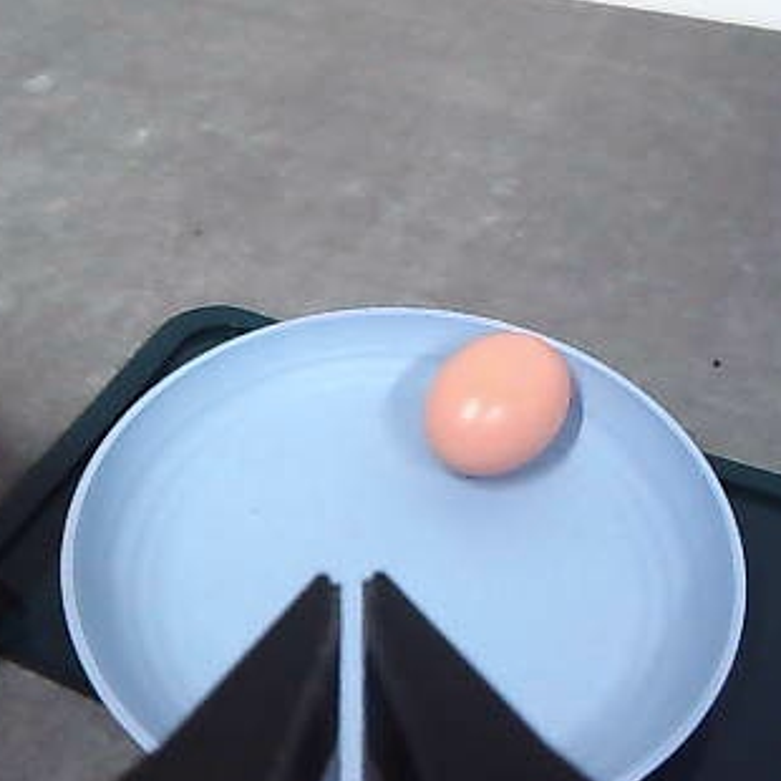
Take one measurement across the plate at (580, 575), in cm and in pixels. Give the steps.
Actual size ≈ 19.5 cm
Edge pixels: (72, 633), (724, 501)
Size in pixels = √((724 − 72)² + (633 − 501)²) = 665 px
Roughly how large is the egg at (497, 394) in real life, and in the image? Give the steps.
Actual size ≈ 4.7 cm
Edge pixels: (497, 333), (497, 474)
Size in pixels = 474 − 333 = 141 px
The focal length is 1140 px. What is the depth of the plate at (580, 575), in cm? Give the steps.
Distance = focal length × actual size / size in pixels = 1140 × 19.5 / 665 = 33.4 cm
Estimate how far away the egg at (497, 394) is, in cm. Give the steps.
Distance = focal length × actual size / size in pixels = 1140 × 4.7 / 141 = 38.0 cm
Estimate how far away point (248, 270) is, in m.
0.485
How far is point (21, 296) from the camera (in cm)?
47.5
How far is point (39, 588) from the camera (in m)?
0.358
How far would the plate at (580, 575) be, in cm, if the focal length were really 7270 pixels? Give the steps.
Distance = focal length × actual size / size in pixels = 7270 × 19.5 / 665 = 213.2 cm
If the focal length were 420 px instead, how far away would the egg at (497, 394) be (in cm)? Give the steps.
Distance = focal length × actual size / size in pixels = 420 × 4.7 / 141 = 14.0 cm
